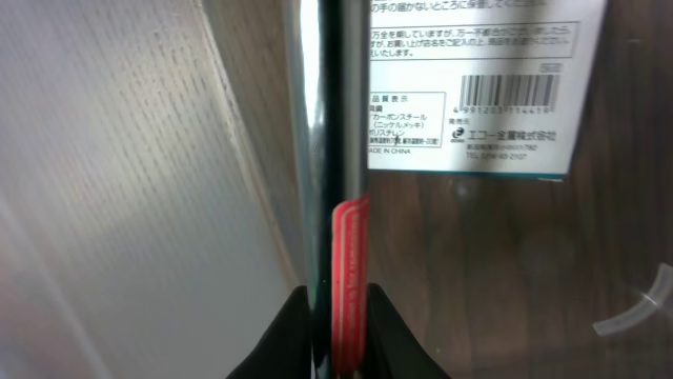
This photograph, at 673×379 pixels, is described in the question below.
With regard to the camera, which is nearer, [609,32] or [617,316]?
[609,32]

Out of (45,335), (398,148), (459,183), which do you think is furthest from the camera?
(45,335)

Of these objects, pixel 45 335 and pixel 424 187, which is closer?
pixel 424 187

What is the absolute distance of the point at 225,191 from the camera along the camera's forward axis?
0.15 metres

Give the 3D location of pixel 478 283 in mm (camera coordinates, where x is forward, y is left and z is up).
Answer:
(147, -63, -41)

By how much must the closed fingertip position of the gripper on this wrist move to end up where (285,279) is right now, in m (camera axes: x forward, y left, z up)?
(0.062, 0.022, -0.007)

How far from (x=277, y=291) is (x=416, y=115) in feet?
0.34

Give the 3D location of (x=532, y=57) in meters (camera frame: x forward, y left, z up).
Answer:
(0.092, -0.054, 0.036)

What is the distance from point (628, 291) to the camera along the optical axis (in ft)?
0.46

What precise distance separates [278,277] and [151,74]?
10.0 centimetres

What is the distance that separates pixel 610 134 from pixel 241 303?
0.17 m

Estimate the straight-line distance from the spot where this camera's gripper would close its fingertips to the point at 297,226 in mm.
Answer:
57

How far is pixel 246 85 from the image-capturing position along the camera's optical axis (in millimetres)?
130

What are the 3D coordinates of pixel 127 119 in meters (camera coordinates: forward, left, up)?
(0.140, 0.085, 0.028)

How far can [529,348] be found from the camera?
15.5 centimetres

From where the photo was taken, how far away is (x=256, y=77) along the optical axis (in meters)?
0.13

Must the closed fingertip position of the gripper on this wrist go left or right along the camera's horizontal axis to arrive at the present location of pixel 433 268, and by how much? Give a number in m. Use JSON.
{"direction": "right", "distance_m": 0.044}

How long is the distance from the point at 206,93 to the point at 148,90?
0.079 feet

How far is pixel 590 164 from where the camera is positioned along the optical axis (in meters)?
0.13

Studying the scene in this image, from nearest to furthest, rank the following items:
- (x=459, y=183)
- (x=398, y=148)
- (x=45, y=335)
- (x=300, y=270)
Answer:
1. (x=398, y=148)
2. (x=459, y=183)
3. (x=300, y=270)
4. (x=45, y=335)

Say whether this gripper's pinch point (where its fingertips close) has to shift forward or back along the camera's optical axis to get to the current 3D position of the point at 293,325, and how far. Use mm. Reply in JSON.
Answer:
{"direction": "back", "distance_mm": 25}

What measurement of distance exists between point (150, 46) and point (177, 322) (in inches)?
5.13

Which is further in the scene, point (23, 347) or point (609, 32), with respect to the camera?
point (23, 347)

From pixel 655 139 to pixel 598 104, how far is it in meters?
0.03

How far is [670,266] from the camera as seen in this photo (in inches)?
5.35

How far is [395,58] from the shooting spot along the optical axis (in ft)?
0.31

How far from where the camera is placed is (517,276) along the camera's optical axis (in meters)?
0.14
